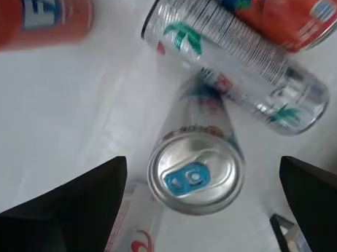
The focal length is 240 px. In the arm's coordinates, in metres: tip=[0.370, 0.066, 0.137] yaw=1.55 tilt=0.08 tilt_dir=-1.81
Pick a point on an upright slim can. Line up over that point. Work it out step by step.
Upright slim can: pixel (195, 172)
Spot straight below the gripper: (201, 151)
Offset right in the picture ≈ -0.003 m
Offset up in the picture ≈ -0.013 m
Picture right, in the arm's axes = (cos(yaw), sin(yaw)) = (cos(1.55), sin(1.55)) = (0.021, 1.000)
Picture up, in the arm's axes = (-sin(yaw), cos(yaw)) = (-1.000, 0.021)
Move = offset right × picture right + offset up × picture up = -0.003 × (0.021, 1.000) + (-0.013) × (-1.000, 0.021) = (0.013, -0.003) m
Target = tip + move = (0.370, 0.066) + (0.013, -0.003) = (0.383, 0.063) m
Distance to move = √(0.013² + (-0.003)²) = 0.013 m
Already lined up (within 0.02 m)? 0.013 < 0.02, so yes
